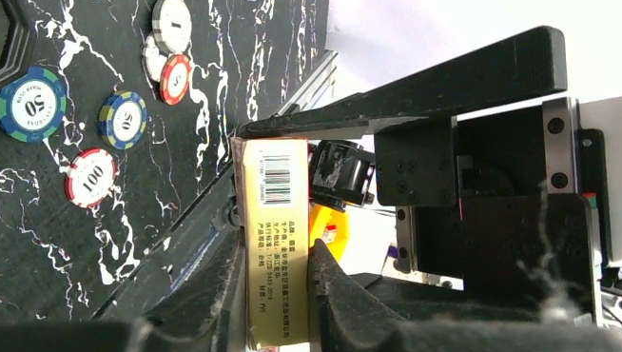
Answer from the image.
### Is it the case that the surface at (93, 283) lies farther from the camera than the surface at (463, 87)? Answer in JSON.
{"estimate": true}

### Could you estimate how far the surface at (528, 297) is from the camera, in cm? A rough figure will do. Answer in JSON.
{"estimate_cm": 16}

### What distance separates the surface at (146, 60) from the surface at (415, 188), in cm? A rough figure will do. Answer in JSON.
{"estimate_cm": 20}

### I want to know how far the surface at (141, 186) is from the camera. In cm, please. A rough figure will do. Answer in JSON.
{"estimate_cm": 32}

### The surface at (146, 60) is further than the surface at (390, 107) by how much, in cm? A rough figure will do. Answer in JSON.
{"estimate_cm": 12}

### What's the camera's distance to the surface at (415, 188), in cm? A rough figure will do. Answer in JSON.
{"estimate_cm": 20}

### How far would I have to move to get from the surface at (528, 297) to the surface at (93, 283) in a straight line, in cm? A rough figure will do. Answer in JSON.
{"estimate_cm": 28}

